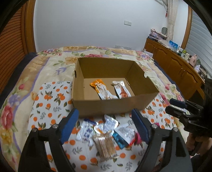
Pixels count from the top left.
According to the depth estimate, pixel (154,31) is one hundred twenty-eight centimetres from the camera.
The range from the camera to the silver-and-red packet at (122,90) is forty centimetres.
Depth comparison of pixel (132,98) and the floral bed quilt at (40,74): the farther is the floral bed quilt at (40,74).
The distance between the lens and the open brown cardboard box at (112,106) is twenty-five centimetres.
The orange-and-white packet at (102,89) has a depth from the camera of thirty-eight centimetres.
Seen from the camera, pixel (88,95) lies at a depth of thirty-six centimetres.
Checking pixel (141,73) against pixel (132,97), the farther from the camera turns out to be pixel (141,73).
